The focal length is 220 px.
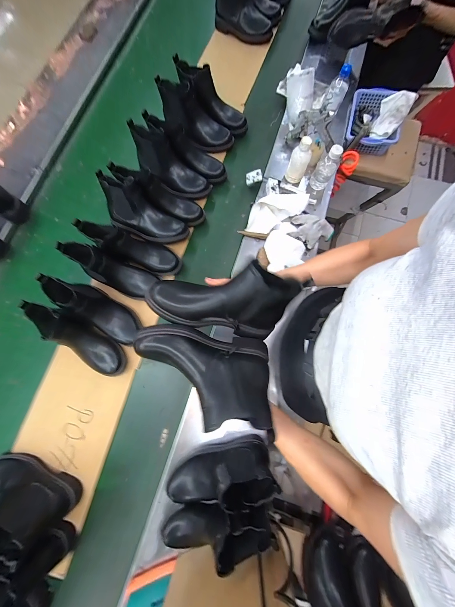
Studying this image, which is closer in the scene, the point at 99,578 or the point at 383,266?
the point at 383,266

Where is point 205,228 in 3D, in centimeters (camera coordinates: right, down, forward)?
(-7.6, -25.5, 73.9)

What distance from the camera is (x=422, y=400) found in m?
0.179

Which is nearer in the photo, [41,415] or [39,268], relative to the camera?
[41,415]

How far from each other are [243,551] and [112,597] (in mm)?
565

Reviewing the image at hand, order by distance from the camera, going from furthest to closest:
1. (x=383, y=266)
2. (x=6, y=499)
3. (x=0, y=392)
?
1. (x=0, y=392)
2. (x=6, y=499)
3. (x=383, y=266)

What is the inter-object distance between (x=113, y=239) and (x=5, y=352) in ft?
1.695

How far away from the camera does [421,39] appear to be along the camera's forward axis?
2.710 ft

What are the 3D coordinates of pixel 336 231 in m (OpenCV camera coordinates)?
(0.738, -0.484, 1.465)

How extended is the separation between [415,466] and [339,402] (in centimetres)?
7.9

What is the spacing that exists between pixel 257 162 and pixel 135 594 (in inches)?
49.97

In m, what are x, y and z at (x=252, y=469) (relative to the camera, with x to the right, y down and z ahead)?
(0.051, 0.337, 0.440)

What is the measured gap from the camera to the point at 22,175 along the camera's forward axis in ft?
2.518

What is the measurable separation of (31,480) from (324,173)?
1166 mm

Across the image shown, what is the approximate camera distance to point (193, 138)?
77.6 cm

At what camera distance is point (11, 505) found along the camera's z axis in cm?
47.9

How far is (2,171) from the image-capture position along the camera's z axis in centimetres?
77.9

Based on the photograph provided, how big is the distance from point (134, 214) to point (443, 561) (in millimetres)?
785

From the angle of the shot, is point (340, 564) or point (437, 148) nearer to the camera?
point (340, 564)

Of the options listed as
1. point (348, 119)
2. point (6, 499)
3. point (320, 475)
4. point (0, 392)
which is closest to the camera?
point (320, 475)

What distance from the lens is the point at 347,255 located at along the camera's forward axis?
1.310ft

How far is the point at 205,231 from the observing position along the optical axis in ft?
2.410

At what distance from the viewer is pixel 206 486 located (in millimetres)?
494
